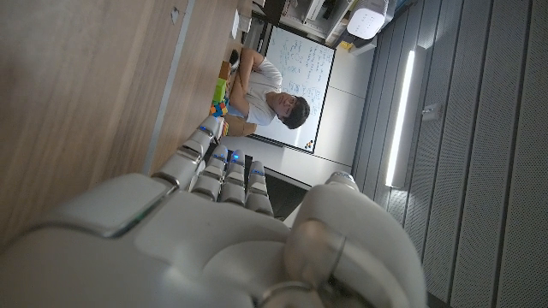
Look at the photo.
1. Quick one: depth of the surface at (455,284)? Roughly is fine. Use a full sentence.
Along the camera's viewing axis, the surface at (455,284) is 118 cm out.
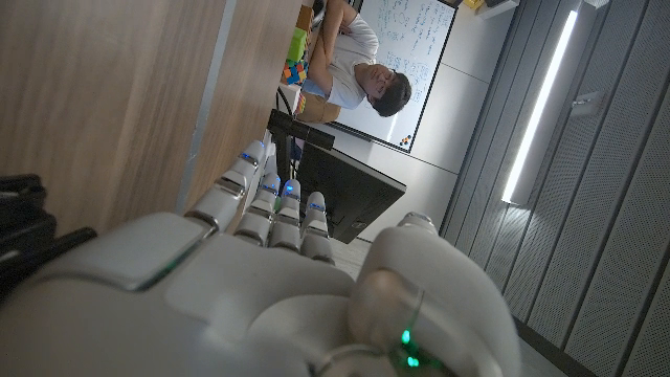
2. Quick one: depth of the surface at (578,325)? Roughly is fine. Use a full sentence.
Along the camera's viewing axis, the surface at (578,325) is 114 cm out.
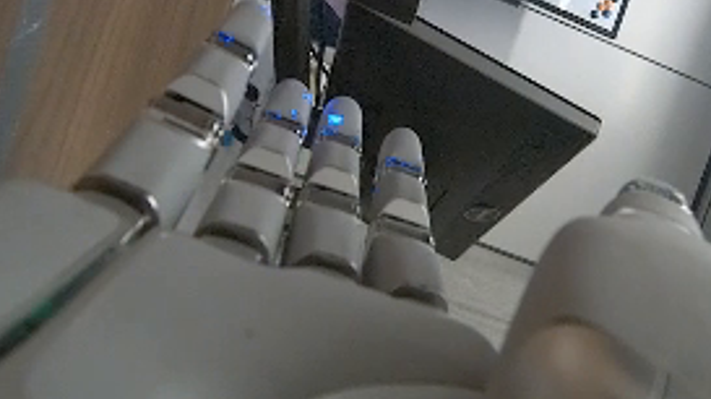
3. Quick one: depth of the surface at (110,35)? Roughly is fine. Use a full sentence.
Along the camera's viewing axis, the surface at (110,35) is 30 cm out.
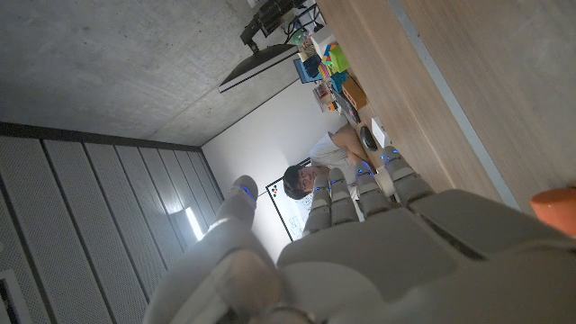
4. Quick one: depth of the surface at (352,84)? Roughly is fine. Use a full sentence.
Along the camera's viewing axis, the surface at (352,84) is 73 cm out.
